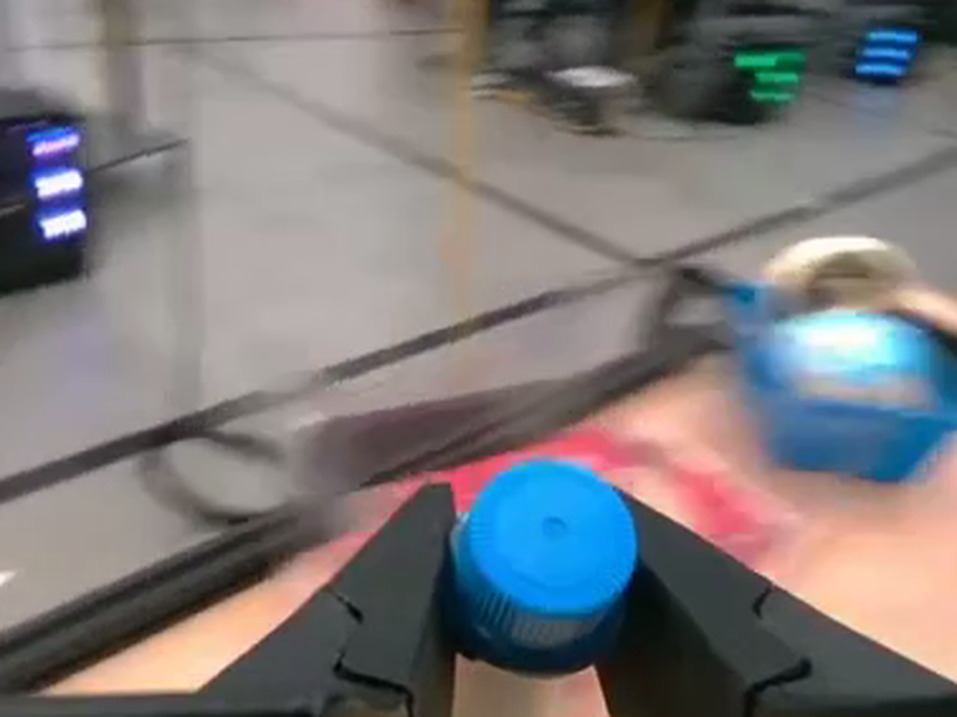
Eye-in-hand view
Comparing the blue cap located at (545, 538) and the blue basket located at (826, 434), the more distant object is the blue basket.
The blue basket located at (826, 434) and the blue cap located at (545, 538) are 18 in apart.
